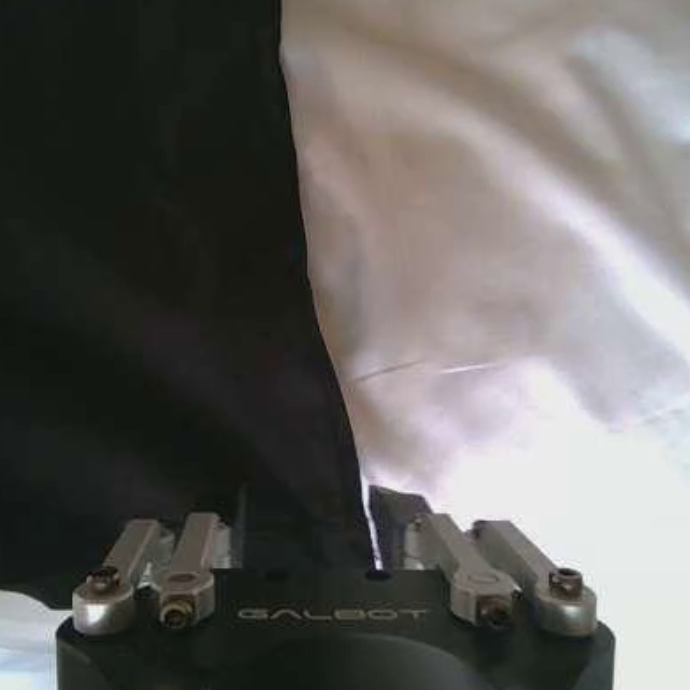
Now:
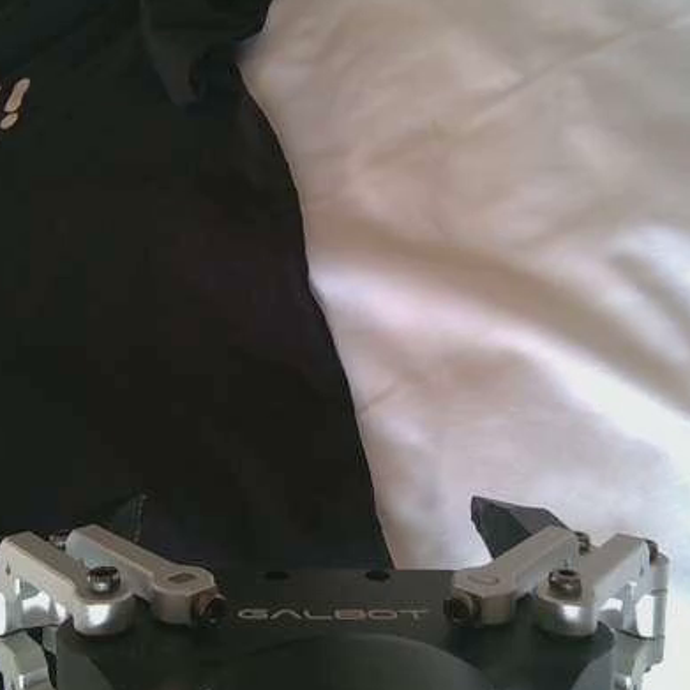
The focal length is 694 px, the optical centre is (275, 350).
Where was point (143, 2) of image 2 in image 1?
out of view
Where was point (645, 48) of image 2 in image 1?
out of view
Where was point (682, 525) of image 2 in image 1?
[582, 304]
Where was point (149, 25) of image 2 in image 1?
out of view
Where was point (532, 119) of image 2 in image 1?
out of view
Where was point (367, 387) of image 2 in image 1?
[314, 160]
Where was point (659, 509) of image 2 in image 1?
[565, 289]
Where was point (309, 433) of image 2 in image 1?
[252, 196]
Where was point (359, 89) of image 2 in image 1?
out of view
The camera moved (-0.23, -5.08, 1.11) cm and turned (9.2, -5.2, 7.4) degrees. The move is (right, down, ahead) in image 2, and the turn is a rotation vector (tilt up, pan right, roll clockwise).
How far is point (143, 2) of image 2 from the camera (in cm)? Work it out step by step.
Same point in image 1: out of view, so can't triangulate
Estimated depth ≈ 44.2 cm
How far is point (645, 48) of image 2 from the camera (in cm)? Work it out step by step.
Same point in image 1: out of view, so can't triangulate
Estimated depth ≈ 29.6 cm
